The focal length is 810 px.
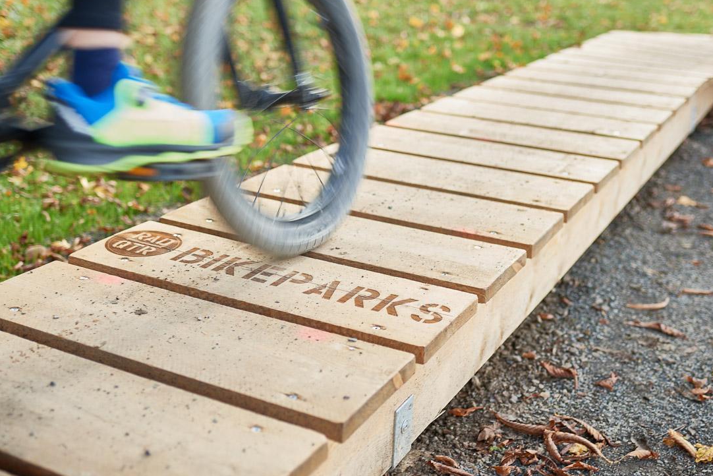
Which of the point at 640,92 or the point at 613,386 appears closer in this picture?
the point at 613,386

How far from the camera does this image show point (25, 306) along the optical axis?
1.97 m

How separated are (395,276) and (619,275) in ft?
4.72

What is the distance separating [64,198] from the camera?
3462 millimetres

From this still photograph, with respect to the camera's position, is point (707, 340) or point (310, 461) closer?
point (310, 461)

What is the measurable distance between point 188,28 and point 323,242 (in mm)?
786

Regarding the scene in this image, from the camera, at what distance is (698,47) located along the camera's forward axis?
6071mm

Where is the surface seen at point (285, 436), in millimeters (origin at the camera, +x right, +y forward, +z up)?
(-130, 1491, -363)

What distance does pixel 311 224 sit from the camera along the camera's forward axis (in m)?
2.27

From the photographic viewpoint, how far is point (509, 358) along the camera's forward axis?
261 centimetres

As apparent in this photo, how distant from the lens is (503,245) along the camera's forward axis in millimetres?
2369

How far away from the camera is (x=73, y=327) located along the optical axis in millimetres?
1871

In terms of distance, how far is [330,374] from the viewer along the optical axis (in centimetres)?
170

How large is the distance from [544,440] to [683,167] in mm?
2918

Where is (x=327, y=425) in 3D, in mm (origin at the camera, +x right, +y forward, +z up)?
(-55, 1532, -353)

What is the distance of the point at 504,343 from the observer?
2719 mm

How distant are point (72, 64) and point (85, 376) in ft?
2.07

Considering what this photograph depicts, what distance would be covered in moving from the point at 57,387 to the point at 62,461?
26 centimetres

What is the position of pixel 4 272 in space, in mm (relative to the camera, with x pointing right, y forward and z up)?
(-1193, 2802, -117)

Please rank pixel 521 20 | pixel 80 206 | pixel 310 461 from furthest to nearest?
pixel 521 20 > pixel 80 206 > pixel 310 461

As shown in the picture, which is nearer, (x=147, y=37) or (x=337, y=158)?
(x=337, y=158)

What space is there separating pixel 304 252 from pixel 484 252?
513mm

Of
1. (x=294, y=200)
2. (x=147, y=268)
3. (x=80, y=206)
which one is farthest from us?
(x=80, y=206)
